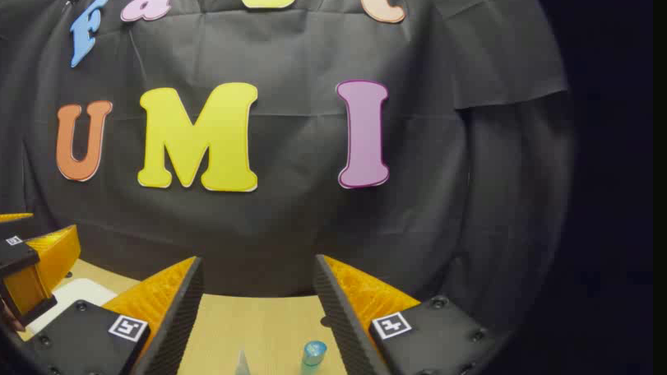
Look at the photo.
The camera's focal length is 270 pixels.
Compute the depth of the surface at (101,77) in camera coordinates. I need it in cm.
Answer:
58.1 cm
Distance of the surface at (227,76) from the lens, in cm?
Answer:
63.7 cm
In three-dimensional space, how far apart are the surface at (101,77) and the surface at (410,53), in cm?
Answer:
114.4 cm
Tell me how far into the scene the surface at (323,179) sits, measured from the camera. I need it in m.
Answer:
0.696 m
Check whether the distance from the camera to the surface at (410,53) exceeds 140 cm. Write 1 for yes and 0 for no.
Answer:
0
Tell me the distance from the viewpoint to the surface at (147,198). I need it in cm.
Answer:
62.4 cm
